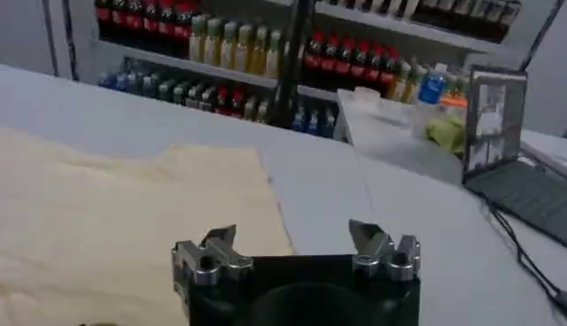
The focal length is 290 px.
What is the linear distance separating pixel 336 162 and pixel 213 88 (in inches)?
44.50

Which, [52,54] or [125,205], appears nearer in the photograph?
[125,205]

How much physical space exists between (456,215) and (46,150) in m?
0.682

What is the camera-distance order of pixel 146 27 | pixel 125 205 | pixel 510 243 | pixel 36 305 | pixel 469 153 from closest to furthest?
pixel 36 305
pixel 125 205
pixel 510 243
pixel 469 153
pixel 146 27

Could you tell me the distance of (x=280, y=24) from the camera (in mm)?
1569

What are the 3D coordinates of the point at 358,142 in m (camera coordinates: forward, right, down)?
(0.744, 0.180, -0.067)

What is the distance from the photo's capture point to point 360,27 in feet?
4.944

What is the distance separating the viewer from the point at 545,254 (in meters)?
0.473

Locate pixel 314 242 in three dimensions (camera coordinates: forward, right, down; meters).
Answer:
(0.385, 0.036, 0.096)

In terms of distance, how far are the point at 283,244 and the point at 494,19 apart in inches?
58.05

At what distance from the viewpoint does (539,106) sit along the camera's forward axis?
6.163ft

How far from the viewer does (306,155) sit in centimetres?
60.4

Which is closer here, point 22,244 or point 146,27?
point 22,244

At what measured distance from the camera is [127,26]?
1322 millimetres

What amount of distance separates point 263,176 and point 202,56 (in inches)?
42.53

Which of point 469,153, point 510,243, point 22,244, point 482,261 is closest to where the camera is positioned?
point 22,244

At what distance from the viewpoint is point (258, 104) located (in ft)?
5.062

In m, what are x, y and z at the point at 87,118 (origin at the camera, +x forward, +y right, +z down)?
(0.548, -0.377, -0.095)

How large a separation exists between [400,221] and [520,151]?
84.6cm

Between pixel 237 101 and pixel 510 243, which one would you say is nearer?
pixel 510 243

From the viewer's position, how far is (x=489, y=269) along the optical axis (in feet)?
1.348

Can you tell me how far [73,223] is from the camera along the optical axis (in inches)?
12.91

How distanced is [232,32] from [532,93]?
6.137 ft
